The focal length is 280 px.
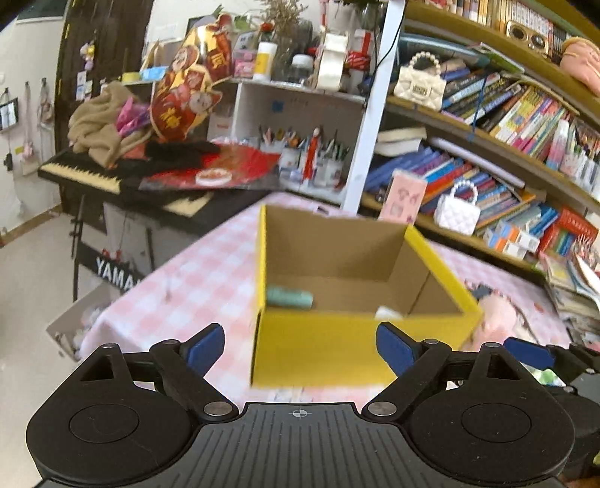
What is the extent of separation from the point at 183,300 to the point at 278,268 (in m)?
0.157

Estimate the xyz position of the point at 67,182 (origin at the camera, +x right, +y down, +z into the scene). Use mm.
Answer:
(-757, -246, 641)

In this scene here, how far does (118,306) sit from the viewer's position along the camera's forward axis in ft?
1.032

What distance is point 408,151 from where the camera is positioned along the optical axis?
65.9cm

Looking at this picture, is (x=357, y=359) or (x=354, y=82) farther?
(x=354, y=82)

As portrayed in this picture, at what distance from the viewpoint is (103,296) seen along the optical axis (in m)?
1.065

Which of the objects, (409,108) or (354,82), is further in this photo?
(354,82)

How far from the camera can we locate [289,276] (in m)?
0.451

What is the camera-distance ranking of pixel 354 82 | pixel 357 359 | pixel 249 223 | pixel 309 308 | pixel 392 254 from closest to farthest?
pixel 357 359 → pixel 309 308 → pixel 392 254 → pixel 249 223 → pixel 354 82

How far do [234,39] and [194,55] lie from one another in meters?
0.330

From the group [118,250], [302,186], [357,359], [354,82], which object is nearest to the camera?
[357,359]

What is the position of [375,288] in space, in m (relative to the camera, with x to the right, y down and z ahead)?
(0.126, 0.050, 0.465)

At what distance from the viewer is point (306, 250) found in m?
0.429

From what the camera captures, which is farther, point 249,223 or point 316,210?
point 316,210

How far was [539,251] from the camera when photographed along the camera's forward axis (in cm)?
65.1

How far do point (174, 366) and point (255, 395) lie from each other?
21.5 cm

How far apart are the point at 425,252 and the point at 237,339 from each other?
0.918ft

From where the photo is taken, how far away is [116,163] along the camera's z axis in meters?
0.712

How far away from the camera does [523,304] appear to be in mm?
519

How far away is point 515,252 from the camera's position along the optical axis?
648 mm

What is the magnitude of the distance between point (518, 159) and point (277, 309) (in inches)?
30.85

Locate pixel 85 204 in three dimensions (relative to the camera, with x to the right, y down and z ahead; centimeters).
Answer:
(-94.1, -23.9, 93.2)

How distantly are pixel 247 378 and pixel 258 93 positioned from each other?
874 mm
